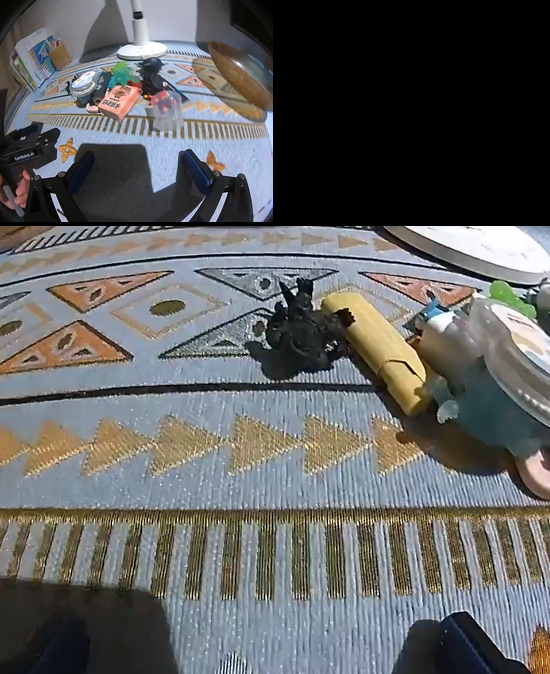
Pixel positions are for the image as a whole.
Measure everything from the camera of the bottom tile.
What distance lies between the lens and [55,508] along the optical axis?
129 millimetres

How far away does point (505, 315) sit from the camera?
0.137m

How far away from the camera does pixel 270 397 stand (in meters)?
0.165

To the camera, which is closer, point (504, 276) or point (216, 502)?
point (216, 502)

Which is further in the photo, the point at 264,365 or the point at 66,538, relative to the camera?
the point at 264,365

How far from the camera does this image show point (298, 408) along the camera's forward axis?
6.34 inches

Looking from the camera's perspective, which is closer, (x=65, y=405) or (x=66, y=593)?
(x=66, y=593)

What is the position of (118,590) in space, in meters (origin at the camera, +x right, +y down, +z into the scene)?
(-0.047, 0.041, 0.113)

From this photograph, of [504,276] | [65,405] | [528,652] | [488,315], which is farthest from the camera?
[504,276]

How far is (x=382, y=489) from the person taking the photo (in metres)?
0.139

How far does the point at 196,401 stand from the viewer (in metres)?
0.162

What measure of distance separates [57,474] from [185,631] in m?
0.077

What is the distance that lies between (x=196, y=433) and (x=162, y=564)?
0.052m

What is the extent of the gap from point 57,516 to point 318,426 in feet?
0.328

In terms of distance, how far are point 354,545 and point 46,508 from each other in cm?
10.6

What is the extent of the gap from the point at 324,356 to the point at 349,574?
0.306 ft

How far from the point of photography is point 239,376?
172mm

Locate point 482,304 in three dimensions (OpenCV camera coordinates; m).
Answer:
(0.083, -0.060, 0.144)

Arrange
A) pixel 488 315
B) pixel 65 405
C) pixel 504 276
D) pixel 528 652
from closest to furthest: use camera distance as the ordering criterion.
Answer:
1. pixel 528 652
2. pixel 488 315
3. pixel 65 405
4. pixel 504 276

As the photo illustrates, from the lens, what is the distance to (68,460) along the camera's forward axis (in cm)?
14.2

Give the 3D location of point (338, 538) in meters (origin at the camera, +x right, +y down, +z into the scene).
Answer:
(0.020, 0.027, 0.127)

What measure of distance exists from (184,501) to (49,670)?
0.229ft

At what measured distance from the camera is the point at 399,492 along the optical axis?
13.8 cm
